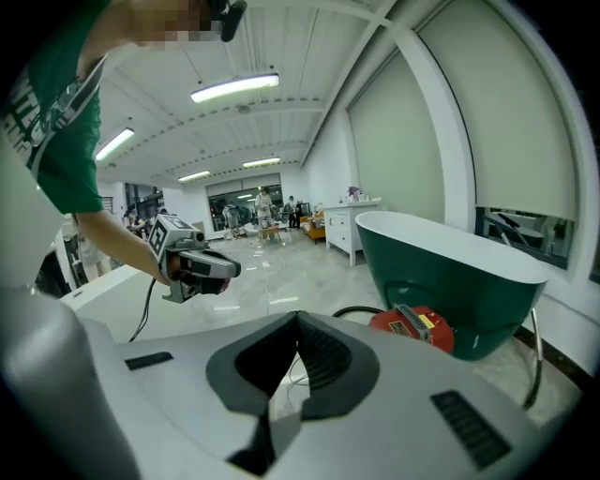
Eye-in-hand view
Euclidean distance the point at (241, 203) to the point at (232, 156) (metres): 1.931
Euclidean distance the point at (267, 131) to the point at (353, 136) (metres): 2.269
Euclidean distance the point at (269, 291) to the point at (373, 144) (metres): 2.374
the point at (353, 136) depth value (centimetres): 204.9
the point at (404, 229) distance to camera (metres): 1.079
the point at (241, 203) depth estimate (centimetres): 535.3
